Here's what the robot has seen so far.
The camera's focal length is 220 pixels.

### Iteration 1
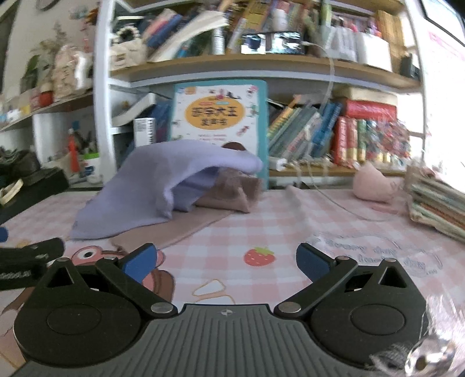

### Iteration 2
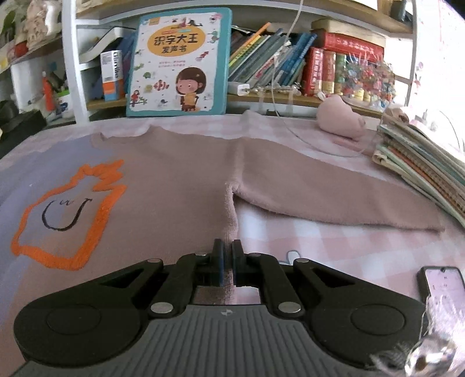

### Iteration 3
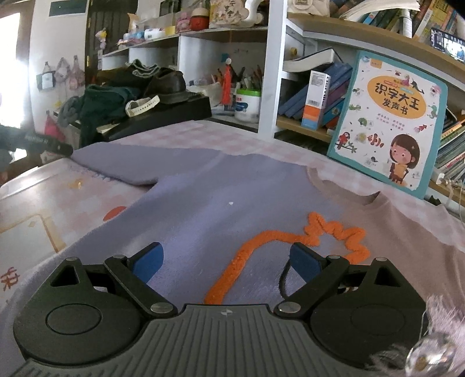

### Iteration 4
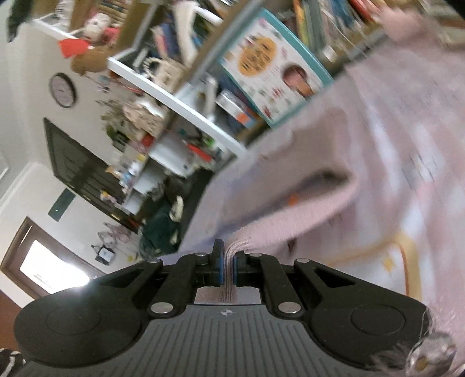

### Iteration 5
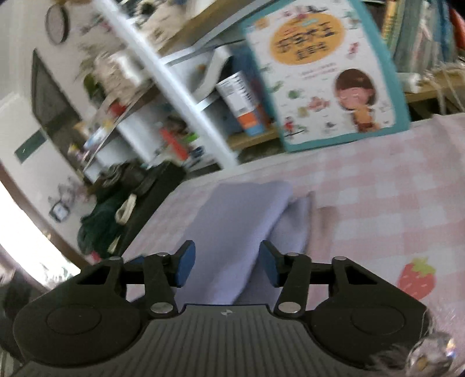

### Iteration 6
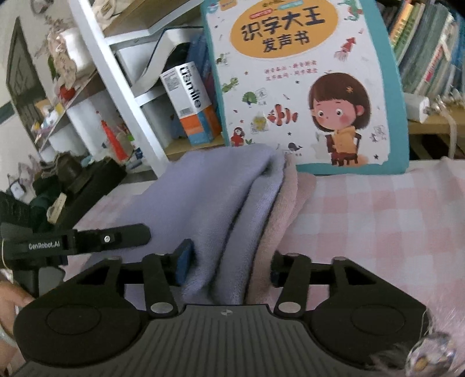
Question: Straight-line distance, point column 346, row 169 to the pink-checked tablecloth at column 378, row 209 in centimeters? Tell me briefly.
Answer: Around 6.8 cm, point to point.

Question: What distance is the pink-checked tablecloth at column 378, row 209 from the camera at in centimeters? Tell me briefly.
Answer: Roughly 16.5 cm from the viewpoint.

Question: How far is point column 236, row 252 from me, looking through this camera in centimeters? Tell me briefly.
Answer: It's about 11.8 cm away.

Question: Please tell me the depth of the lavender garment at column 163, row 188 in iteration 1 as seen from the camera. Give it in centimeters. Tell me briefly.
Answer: It's roughly 32.2 cm from the lens.

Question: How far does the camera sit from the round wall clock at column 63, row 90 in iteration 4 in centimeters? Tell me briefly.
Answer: Roughly 108.9 cm from the viewpoint.

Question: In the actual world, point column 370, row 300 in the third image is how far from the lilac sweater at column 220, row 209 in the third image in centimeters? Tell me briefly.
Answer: I get 18.4 cm.

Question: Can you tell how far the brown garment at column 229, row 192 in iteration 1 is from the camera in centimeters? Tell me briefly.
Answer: It's about 40.2 cm away.

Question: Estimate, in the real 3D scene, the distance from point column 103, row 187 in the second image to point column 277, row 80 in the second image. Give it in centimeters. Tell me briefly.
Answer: It comes to 49.1 cm.

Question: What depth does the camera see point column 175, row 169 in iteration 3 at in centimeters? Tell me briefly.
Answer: 31.2 cm.

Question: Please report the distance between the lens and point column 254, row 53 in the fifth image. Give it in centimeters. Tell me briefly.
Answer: Around 35.4 cm.

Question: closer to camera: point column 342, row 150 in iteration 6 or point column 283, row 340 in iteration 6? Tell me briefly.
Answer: It's point column 283, row 340 in iteration 6.

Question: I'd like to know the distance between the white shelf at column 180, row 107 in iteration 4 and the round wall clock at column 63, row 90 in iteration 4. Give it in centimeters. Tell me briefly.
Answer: About 116.7 cm.

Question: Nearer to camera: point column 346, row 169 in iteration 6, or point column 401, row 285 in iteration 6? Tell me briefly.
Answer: point column 401, row 285 in iteration 6

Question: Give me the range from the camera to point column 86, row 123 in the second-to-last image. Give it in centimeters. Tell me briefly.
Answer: It's about 116.8 cm away.

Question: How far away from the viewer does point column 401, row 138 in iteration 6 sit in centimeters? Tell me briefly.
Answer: Roughly 16.9 cm.

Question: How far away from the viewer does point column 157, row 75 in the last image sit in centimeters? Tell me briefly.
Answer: I'd estimate 33.0 cm.

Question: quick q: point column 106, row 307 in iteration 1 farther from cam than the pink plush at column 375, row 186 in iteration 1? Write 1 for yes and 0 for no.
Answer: 0

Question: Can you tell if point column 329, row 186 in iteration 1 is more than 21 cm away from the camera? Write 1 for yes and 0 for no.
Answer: 1

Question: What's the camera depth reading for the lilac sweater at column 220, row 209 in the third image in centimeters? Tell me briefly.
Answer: Roughly 22.8 cm from the viewpoint.

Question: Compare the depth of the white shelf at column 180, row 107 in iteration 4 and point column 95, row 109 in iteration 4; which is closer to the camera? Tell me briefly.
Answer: The white shelf at column 180, row 107 in iteration 4 is the nearer one.

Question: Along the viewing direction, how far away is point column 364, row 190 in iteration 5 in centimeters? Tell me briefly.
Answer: Roughly 22.7 cm.

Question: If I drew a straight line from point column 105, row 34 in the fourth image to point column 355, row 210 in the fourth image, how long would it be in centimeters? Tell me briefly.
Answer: Approximately 88.9 cm.

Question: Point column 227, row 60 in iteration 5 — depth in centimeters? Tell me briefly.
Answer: Roughly 40.6 cm from the viewpoint.

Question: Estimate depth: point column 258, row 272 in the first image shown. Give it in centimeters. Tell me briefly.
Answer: About 22.6 cm.

